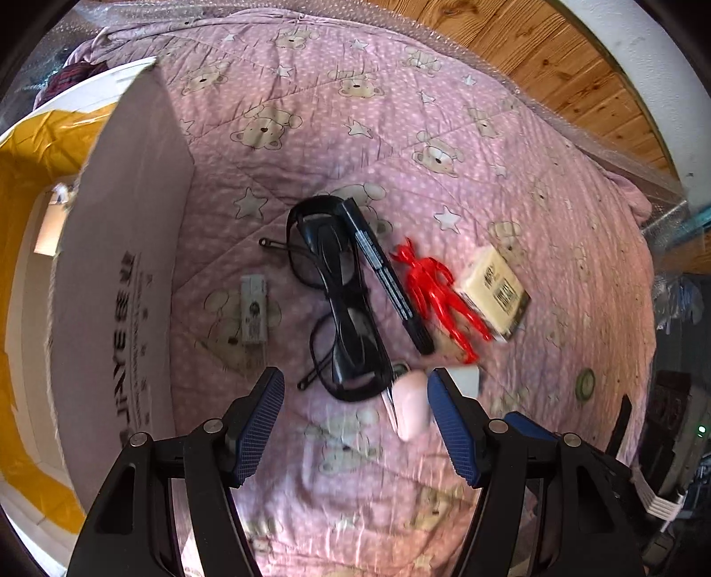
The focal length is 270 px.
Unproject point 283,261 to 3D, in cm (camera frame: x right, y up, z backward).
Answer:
(-5.3, 2.9, -19.5)

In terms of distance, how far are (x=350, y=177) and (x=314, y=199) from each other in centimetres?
5.2

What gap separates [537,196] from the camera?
29.0 cm

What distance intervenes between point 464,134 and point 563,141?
0.33 meters

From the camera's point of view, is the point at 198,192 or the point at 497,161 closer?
the point at 198,192

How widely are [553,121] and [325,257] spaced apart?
54.8cm

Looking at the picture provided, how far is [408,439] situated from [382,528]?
10.6 centimetres

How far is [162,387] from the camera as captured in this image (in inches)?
5.75

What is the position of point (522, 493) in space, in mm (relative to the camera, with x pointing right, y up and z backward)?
(41, -47, -45)

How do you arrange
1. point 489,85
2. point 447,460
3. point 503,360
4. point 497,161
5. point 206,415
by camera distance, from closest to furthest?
1. point 206,415
2. point 447,460
3. point 503,360
4. point 497,161
5. point 489,85

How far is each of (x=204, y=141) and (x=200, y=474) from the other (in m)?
0.25

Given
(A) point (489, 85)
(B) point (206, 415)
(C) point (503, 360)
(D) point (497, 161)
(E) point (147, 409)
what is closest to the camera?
(E) point (147, 409)

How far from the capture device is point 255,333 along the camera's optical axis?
0.18m

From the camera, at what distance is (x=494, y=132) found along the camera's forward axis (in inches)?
11.25

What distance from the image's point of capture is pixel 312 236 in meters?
0.18

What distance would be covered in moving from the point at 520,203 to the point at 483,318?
17.0cm

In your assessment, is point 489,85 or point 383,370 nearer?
point 383,370

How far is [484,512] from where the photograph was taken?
0.04 meters

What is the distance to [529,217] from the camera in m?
0.28

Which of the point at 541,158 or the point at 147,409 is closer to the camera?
the point at 147,409

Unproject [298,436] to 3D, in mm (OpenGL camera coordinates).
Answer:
(-43, -100, -182)

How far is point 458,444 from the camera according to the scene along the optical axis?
0.08 m

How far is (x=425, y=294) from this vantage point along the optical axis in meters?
0.22
